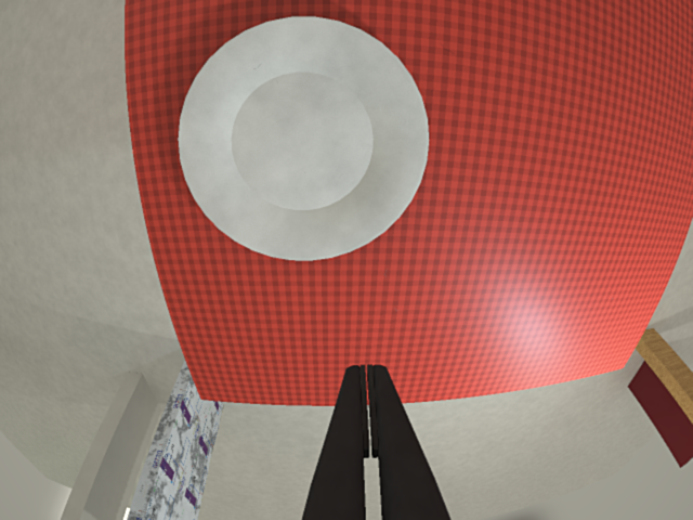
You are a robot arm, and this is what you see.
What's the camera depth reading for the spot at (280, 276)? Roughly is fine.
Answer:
350 mm
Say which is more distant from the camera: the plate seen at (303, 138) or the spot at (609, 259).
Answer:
the spot at (609, 259)
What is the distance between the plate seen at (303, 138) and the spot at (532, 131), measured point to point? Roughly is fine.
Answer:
220 mm
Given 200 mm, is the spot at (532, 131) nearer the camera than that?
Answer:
no
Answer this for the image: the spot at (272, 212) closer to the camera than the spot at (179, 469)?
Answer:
yes
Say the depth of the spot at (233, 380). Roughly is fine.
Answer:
426 mm
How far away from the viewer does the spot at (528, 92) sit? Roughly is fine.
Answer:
264 mm
